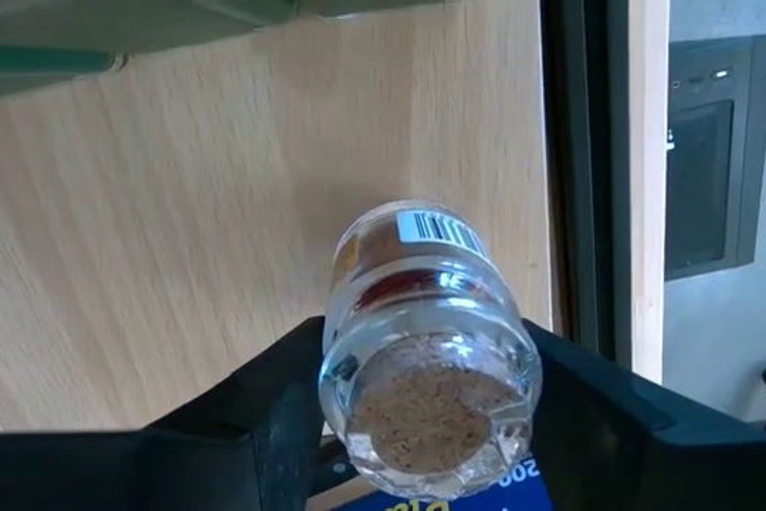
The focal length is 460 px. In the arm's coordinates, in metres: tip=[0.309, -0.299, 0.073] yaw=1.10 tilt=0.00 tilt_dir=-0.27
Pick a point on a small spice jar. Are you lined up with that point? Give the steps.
Small spice jar: at (431, 369)
Going straight down, the gripper lands at: (418, 336)
Offset right in the picture ≈ -0.002 m
Offset up in the picture ≈ 0.016 m (measured in the arm's xy plane; from this camera angle, the point appears below the landing spot)
Picture right, in the arm's axes = (cos(yaw), sin(yaw)) = (cos(1.10), sin(1.10)) = (0.454, 0.891)
Picture up, in the arm's axes = (-sin(yaw), cos(yaw)) = (-0.891, 0.454)
Move = offset right * picture right + offset up * picture up = -0.002 * (0.454, 0.891) + 0.016 * (-0.891, 0.454) = (-0.015, 0.005) m
Target = tip + move = (0.309, -0.299) + (-0.015, 0.005) = (0.294, -0.294) m
Distance to move = sqrt((-0.015)^2 + 0.005^2) = 0.016 m
Lined up (within 0.02 m)? 0.016 < 0.02, so yes
